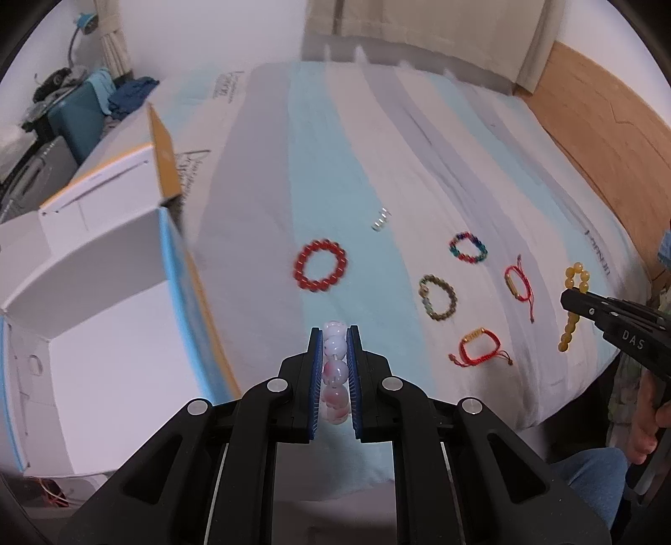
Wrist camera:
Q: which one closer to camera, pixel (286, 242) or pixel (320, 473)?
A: Pixel (320, 473)
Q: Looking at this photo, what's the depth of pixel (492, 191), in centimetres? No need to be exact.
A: 49 centimeters
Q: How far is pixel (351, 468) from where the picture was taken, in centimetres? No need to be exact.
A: 22 centimeters
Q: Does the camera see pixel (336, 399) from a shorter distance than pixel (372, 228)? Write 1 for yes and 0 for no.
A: 1
